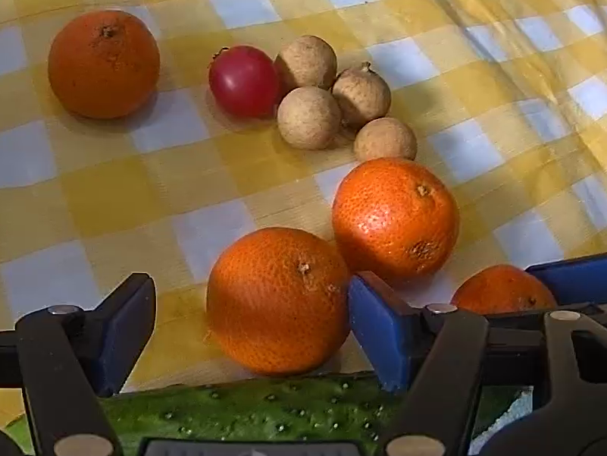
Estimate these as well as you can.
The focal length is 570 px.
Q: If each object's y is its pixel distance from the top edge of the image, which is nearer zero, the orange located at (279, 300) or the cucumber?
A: The orange
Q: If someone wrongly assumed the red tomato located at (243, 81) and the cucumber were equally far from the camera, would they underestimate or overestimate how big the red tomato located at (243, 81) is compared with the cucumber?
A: Underestimate
